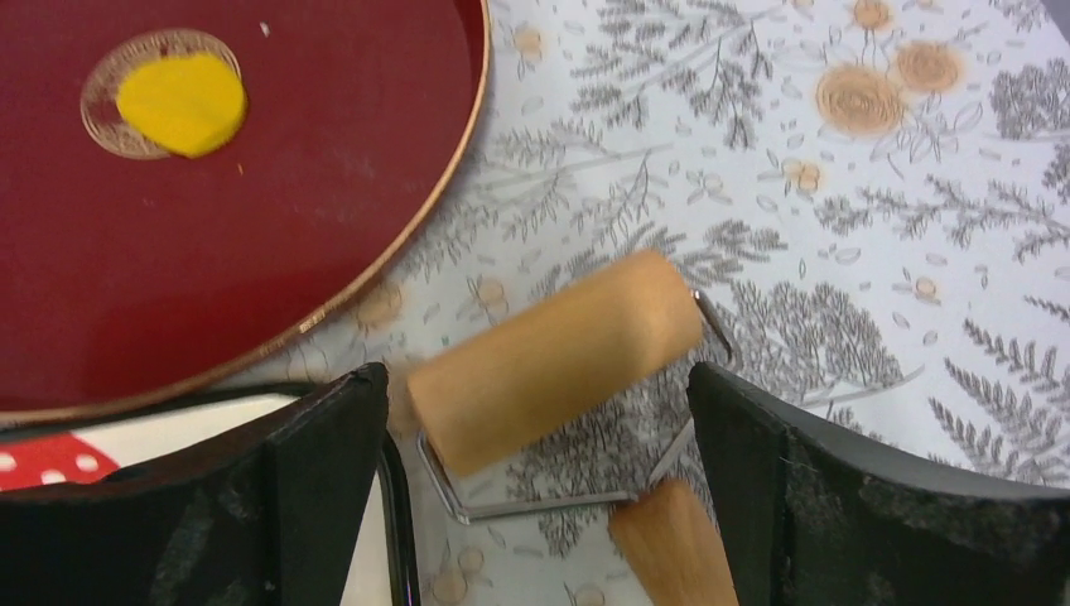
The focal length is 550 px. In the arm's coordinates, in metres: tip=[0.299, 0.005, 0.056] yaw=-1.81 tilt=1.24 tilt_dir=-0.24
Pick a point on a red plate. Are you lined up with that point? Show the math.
Red plate: at (179, 259)
Spot straight below the gripper: (537, 389)
Offset right in the picture ≈ -0.144 m
Offset up in the picture ≈ 0.060 m
Picture right, in the arm's axes = (cos(yaw), sin(yaw)) = (cos(-1.81), sin(-1.81)) = (-0.237, -0.972)
Picture up, in the arm's axes = (-sin(yaw), cos(yaw)) = (0.972, -0.237)
Move = offset right * picture right + offset up * picture up = -0.144 * (-0.237, -0.972) + 0.060 * (0.972, -0.237) = (0.092, 0.126) m
Goal = tip + move = (0.299, 0.005) + (0.092, 0.126) = (0.391, 0.131) m
Length of the move = sqrt(0.092^2 + 0.126^2) = 0.156 m
Lined up (within 0.02 m)? 0.156 >= 0.02, so no
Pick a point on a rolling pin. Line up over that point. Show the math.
Rolling pin: at (496, 394)
Spot straight below the gripper: (537, 389)
Offset right in the picture ≈ -0.013 m
Offset up in the picture ≈ -0.002 m
Picture right, in the arm's axes = (cos(yaw), sin(yaw)) = (cos(-1.81), sin(-1.81)) = (-0.237, -0.972)
Picture up, in the arm's axes = (-sin(yaw), cos(yaw)) = (0.972, -0.237)
Move = offset right * picture right + offset up * picture up = -0.013 * (-0.237, -0.972) + (-0.002) * (0.972, -0.237) = (0.001, 0.013) m
Goal = tip + move = (0.299, 0.005) + (0.001, 0.013) = (0.300, 0.018) m
Length of the move = sqrt(0.001^2 + 0.013^2) = 0.013 m
Lined up before moving (within 0.02 m)? 0.013 < 0.02, so yes
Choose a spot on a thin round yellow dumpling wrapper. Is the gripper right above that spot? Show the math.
Thin round yellow dumpling wrapper: at (179, 100)
Spot straight below the gripper: (537, 389)
Offset right in the picture ≈ -0.160 m
Offset up in the picture ≈ 0.135 m
Picture right, in the arm's axes = (cos(yaw), sin(yaw)) = (cos(-1.81), sin(-1.81)) = (-0.237, -0.972)
Picture up, in the arm's axes = (-sin(yaw), cos(yaw)) = (0.972, -0.237)
Move = offset right * picture right + offset up * picture up = -0.160 * (-0.237, -0.972) + 0.135 * (0.972, -0.237) = (0.169, 0.124) m
Goal = tip + move = (0.299, 0.005) + (0.169, 0.124) = (0.468, 0.129) m
Length of the move = sqrt(0.169^2 + 0.124^2) = 0.210 m
Lined up (within 0.02 m)? 0.210 >= 0.02, so no
